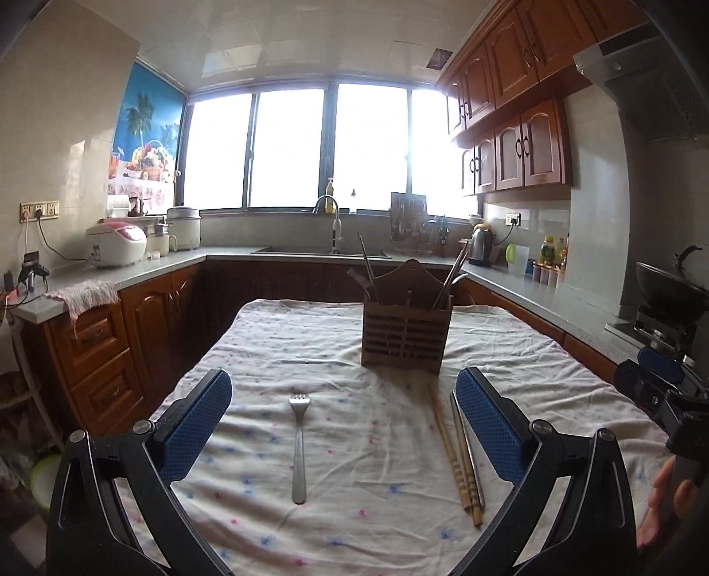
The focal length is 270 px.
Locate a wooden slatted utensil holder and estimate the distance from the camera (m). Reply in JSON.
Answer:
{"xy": [405, 329], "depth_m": 0.440}

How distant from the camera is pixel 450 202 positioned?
6.807 ft

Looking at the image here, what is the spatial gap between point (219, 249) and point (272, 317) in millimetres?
1283

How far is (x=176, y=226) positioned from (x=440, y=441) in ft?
6.18

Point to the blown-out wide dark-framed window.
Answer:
[301,146]

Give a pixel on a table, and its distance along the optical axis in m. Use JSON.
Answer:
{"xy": [266, 336], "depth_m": 0.563}

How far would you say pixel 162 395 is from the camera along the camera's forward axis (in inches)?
40.32

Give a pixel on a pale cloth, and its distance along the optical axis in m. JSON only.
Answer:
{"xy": [364, 523], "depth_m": 0.176}

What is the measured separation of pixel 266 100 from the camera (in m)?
1.91

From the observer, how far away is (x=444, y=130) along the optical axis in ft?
5.95

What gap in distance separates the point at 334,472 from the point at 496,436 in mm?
226

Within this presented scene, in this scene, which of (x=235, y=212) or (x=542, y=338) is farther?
(x=235, y=212)

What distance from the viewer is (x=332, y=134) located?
77.88 inches

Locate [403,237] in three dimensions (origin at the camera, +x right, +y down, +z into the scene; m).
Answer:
(0.423, -0.361, 1.800)

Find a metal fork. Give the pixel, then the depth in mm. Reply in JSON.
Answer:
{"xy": [299, 447], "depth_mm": 271}

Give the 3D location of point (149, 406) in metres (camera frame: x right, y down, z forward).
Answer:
(-0.846, 0.513, 0.912)

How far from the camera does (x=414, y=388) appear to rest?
0.40 meters

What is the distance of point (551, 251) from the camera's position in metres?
1.14

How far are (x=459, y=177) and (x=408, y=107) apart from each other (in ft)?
2.47

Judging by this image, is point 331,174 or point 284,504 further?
point 331,174

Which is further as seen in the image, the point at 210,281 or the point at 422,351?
the point at 210,281

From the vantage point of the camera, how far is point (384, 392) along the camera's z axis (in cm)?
38.8
